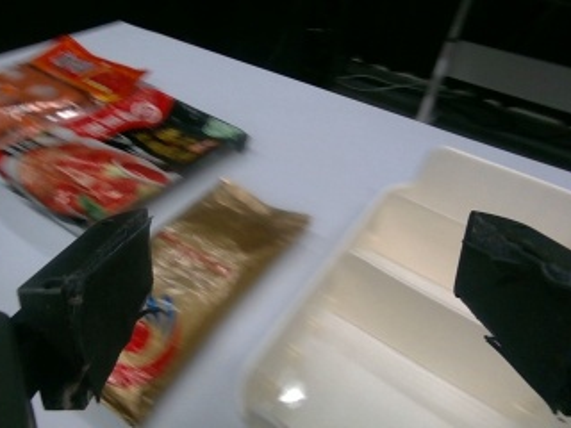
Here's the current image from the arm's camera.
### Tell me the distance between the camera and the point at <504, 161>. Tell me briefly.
Somewhere near 464 mm.

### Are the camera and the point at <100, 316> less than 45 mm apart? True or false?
false

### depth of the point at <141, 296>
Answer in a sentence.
It's roughly 84 mm from the lens.

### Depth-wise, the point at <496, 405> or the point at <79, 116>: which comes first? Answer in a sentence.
Pretty sure it's the point at <496, 405>.

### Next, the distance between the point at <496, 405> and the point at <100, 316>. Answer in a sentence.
I'd say 248 mm.

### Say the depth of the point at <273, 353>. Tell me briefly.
233 mm from the camera.

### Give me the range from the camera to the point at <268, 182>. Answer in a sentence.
I'd say 387 mm.

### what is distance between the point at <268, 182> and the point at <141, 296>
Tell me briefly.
Somewhere around 308 mm.

